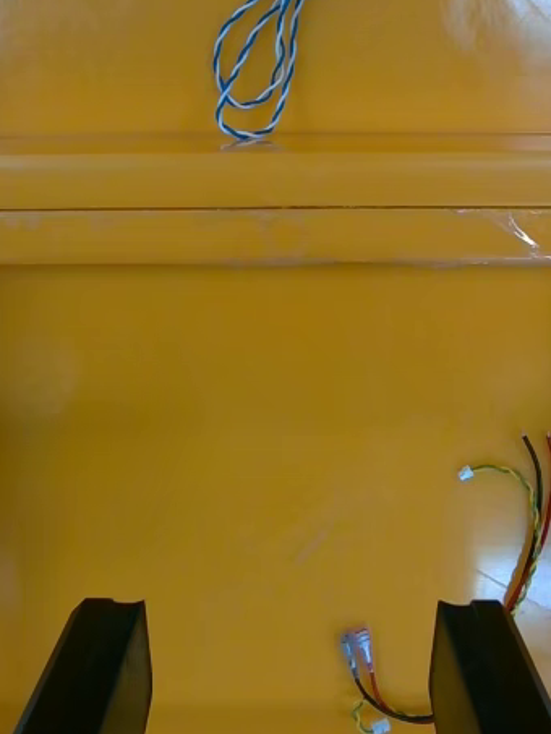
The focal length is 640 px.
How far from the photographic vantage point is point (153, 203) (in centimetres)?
18.2

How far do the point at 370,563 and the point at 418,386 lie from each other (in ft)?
0.283

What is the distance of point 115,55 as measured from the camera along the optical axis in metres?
0.220

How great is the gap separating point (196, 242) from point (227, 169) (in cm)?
2.4

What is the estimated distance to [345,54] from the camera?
218 mm

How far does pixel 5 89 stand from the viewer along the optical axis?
22.5cm

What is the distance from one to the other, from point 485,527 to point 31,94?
254 millimetres

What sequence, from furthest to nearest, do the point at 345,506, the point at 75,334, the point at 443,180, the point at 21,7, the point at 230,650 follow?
the point at 230,650
the point at 345,506
the point at 75,334
the point at 21,7
the point at 443,180

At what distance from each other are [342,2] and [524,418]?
6.98 inches

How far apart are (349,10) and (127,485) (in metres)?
0.207

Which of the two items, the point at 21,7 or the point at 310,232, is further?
the point at 21,7

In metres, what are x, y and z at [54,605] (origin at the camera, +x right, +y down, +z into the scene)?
(-0.101, 0.108, 0.303)

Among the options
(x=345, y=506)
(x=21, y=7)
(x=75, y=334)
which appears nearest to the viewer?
(x=21, y=7)

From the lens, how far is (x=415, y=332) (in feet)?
0.830

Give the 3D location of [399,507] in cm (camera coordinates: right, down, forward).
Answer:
(5.4, 6.0, 28.1)

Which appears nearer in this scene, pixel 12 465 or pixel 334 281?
pixel 334 281

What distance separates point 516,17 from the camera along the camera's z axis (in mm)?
212

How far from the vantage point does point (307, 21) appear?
21.4 cm

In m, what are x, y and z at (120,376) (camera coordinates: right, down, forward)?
(-0.063, 0.004, 0.262)

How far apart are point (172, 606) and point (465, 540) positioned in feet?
0.444

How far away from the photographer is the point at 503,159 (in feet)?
0.570

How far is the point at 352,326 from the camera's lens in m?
0.253

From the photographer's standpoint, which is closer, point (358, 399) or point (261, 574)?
point (358, 399)
